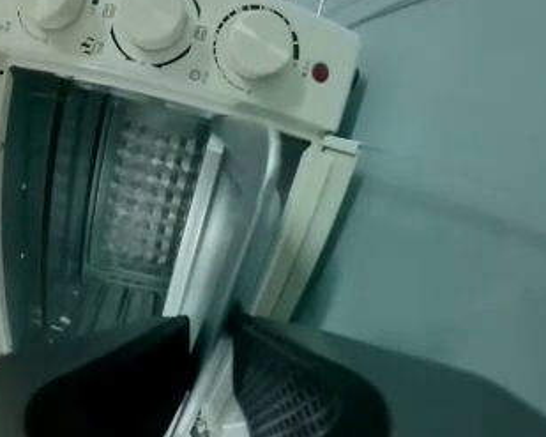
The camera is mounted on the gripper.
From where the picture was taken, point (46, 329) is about 9.4 inches away.
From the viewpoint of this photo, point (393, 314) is 5.5 inches away.
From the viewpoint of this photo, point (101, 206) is 14.3 inches away.
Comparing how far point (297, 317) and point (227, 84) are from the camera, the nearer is point (227, 84).
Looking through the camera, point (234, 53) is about 5.0 inches away.
